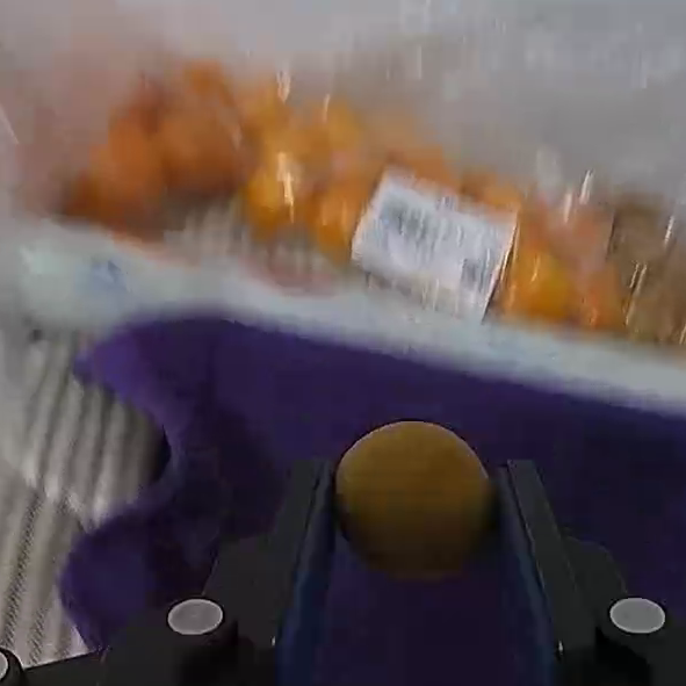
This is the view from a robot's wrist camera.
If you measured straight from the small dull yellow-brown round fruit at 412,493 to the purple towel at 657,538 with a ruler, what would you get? About 15.8 centimetres, straight-line.
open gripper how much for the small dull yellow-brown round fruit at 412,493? Close to 2.5 centimetres.
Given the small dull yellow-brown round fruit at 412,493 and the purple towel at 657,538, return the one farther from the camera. The purple towel is the farther one.
